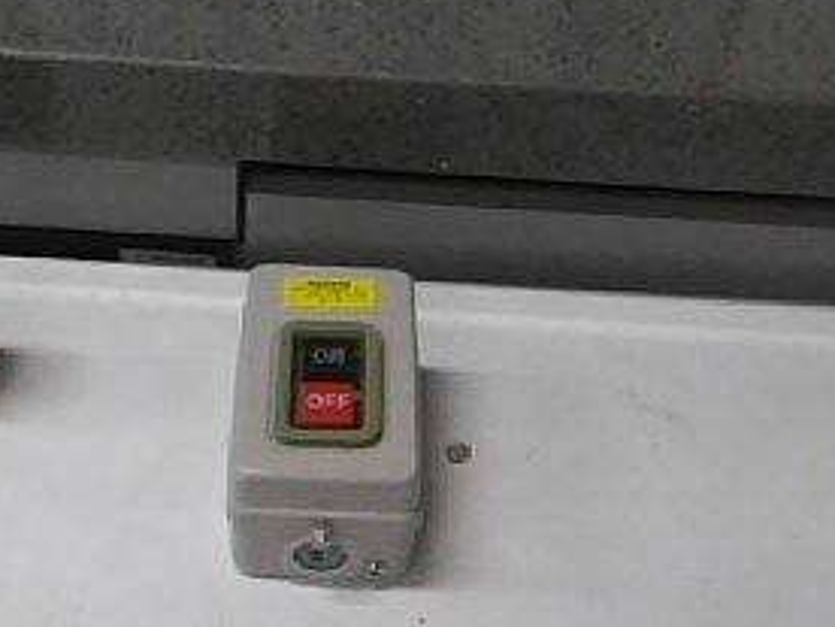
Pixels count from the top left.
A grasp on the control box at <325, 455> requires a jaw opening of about 0.06 m.
